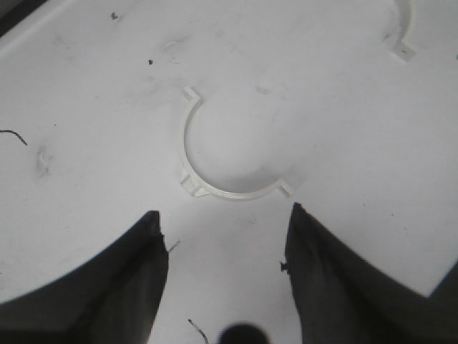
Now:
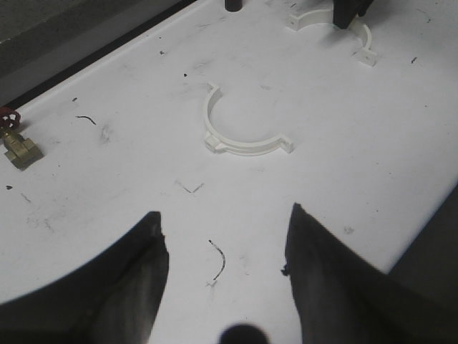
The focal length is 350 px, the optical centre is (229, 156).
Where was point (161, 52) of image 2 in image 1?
[113, 16]
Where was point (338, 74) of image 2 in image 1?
[362, 73]
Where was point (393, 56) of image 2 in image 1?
[437, 45]
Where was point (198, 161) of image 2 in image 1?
[173, 208]
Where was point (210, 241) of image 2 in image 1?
[189, 320]
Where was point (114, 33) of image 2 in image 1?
out of view
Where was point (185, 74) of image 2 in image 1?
[150, 61]
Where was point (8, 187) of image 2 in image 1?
out of view
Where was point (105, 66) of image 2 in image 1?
[30, 38]
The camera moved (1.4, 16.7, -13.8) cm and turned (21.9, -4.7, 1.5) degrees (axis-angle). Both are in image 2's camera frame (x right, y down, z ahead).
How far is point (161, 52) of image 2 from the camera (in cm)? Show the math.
Match in image 1: (113, 16)
Lens distortion: small
With the camera's turn undone = (113, 16) rotated by (-21.9, 4.7, -1.5) degrees = (150, 160)
Parallax in y = 160 - 52 = 108 px
Pixels from centre = 160 - 156 = 4 px
Depth = (focal length * move down - pixels from centre * move ahead) / parallax = (350 * 16.7 - 4 * (-13.8)) / 108 = (5845 - (-55.2)) / 108 = 5900.2 / 108 = 54.6 cm
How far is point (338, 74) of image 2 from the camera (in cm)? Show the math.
Match in image 1: (362, 73)
Lens distortion: small
With the camera's turn undone = (362, 73) rotated by (-21.9, 4.7, -1.5) degrees = (393, 204)
Parallax in y = 204 - 74 = 130 px
Pixels from centre = 204 - 156 = 48 px
Depth = (focal length * move down - pixels from centre * move ahead) / parallax = (350 * 16.7 - 48 * (-13.8)) / 130 = (5845 - (-662.4)) / 130 = 6507.4 / 130 = 50.1 cm
